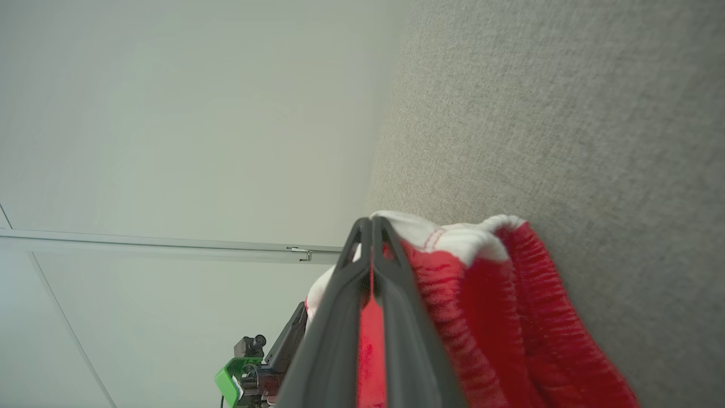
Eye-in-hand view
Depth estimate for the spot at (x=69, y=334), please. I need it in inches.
about 29 in
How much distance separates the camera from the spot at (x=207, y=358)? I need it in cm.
about 88 cm
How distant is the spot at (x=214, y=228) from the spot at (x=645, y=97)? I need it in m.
about 0.78 m
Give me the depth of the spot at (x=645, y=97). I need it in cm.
about 8 cm
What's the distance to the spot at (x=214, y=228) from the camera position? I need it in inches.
about 28 in
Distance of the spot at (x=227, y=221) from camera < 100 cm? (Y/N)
Y
